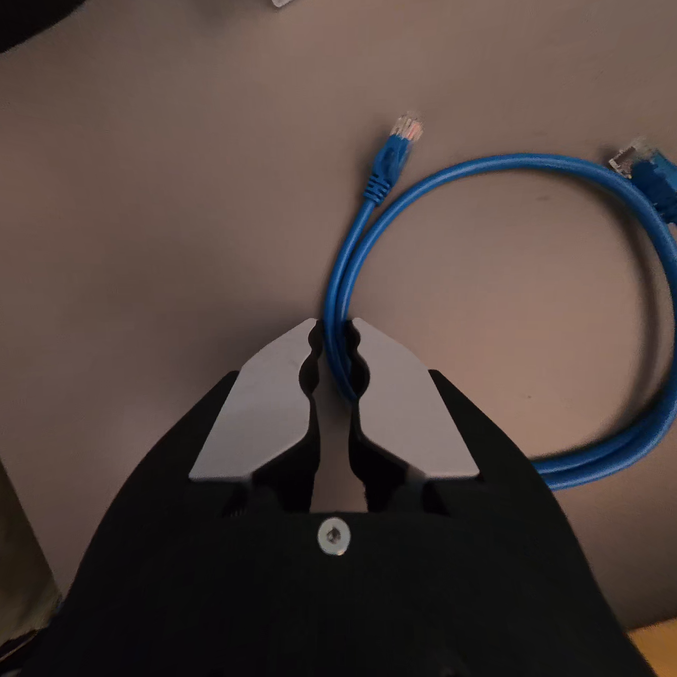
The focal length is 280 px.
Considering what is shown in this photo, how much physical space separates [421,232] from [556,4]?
12.2cm

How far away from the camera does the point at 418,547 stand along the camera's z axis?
4.9cm

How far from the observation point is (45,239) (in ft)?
0.52

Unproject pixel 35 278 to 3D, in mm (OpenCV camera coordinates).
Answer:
(-170, -34, 160)

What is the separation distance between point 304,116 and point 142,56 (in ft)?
0.30

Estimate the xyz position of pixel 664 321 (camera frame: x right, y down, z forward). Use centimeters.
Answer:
(15.6, -0.8, 13.6)

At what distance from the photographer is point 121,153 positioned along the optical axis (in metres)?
0.15

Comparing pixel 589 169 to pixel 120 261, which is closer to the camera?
pixel 589 169

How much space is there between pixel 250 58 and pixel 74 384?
20.0 centimetres

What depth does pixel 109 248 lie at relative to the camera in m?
0.16

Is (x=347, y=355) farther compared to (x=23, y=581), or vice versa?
(x=23, y=581)

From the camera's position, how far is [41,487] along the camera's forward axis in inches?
6.44

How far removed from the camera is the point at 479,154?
0.14 meters

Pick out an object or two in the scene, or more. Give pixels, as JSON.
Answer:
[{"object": "cord", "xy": [476, 165]}]

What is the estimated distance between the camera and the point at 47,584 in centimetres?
22.9

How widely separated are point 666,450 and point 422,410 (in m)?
0.15

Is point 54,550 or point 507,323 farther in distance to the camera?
point 54,550

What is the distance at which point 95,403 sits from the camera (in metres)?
0.16
